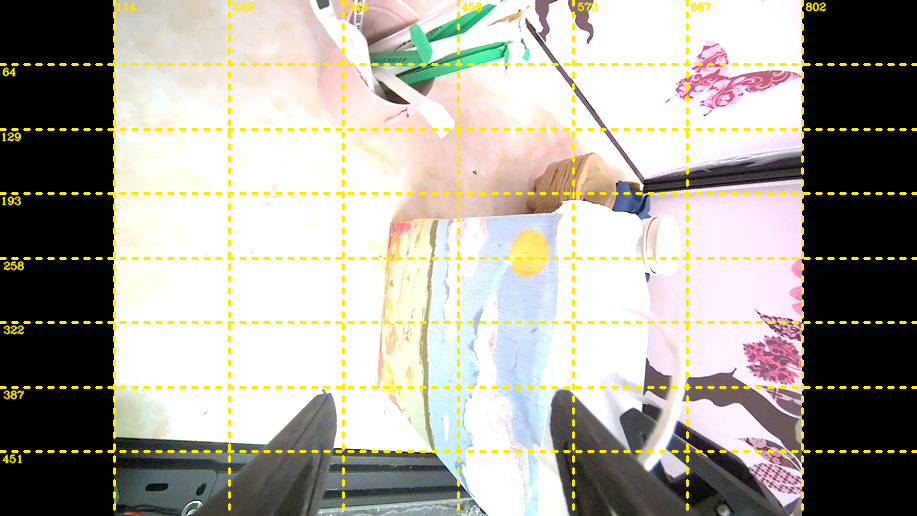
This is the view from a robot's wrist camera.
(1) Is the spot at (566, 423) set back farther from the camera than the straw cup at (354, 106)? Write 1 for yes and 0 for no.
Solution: 0
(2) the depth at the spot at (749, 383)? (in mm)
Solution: about 639 millimetres
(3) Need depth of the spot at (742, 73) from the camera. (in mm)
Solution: about 564 millimetres
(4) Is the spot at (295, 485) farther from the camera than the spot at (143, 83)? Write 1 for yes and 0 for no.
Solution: 0
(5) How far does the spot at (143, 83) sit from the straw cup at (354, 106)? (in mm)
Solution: about 183 millimetres
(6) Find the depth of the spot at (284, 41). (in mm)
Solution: about 298 millimetres
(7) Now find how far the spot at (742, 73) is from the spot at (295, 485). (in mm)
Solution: about 850 millimetres
